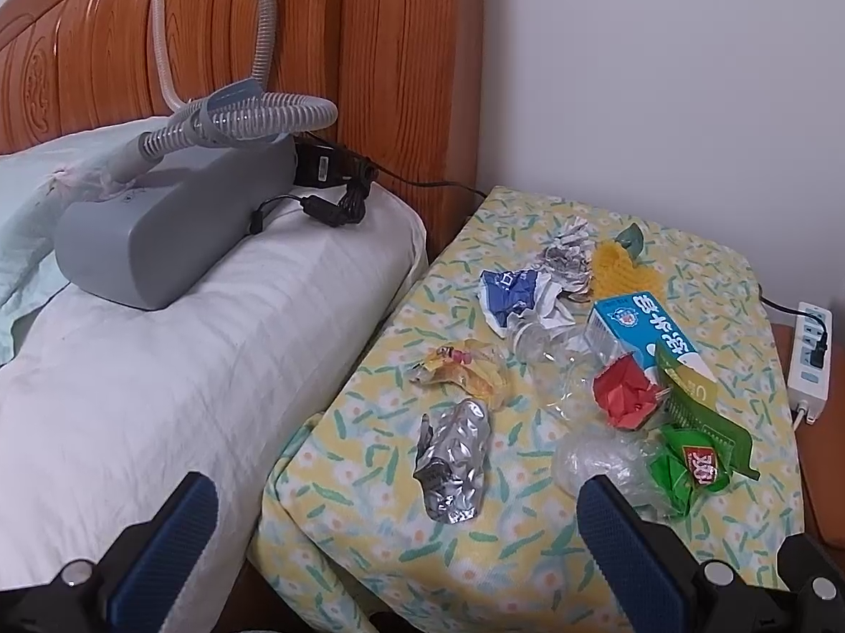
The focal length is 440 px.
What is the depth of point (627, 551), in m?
0.079
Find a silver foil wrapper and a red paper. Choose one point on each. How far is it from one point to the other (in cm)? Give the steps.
Silver foil wrapper: pixel (453, 462), depth ≈ 24.1 cm
Red paper: pixel (622, 390), depth ≈ 25.3 cm
Offset in the image plane ≈ 11.8 cm
Depth offset = 25.3 − 24.1 = 1.2 cm
Distance = √(offset in the image plane² + depth offset²) = √(11.8² + 1.2²) = 11.9 cm
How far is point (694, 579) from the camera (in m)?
0.061
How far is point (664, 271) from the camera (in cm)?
43.7
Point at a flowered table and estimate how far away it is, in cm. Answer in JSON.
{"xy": [475, 562], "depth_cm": 23.6}
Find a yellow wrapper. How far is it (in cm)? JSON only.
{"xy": [461, 365], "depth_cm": 30.9}
